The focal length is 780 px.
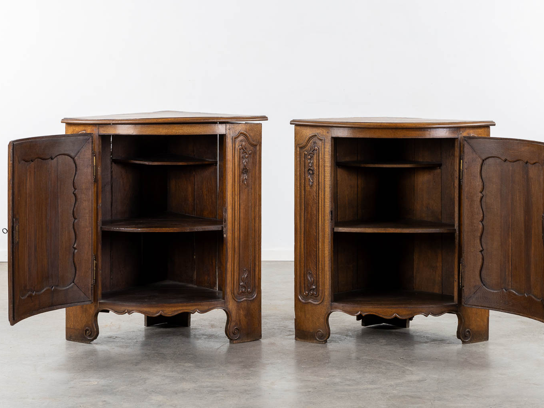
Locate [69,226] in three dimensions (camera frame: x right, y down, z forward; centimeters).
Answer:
(-102, 12, 397)

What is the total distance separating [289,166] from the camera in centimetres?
701

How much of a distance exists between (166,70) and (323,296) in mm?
3403

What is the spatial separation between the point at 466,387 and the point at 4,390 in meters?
2.06

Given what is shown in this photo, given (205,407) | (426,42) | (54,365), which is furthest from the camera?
(426,42)

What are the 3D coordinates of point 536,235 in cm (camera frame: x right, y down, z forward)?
(123, 15, 363)

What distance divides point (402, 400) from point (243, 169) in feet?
4.87

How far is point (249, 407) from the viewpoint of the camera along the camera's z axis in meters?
3.28

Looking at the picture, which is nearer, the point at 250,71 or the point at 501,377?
the point at 501,377

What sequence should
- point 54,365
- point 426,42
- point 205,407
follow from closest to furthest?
point 205,407, point 54,365, point 426,42

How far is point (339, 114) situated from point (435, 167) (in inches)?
102

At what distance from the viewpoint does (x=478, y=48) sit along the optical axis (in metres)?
6.85

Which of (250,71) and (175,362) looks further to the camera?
(250,71)

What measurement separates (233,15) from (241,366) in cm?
388

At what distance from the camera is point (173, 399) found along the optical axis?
3.38 meters

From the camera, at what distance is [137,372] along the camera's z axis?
3768 mm

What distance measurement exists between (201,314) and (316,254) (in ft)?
3.79

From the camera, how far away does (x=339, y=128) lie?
408cm

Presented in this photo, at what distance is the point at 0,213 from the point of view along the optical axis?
700cm

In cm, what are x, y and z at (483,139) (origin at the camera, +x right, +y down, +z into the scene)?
(106, -32, 392)

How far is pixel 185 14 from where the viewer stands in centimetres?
685

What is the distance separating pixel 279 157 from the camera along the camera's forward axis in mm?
6996

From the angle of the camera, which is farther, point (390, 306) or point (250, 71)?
point (250, 71)
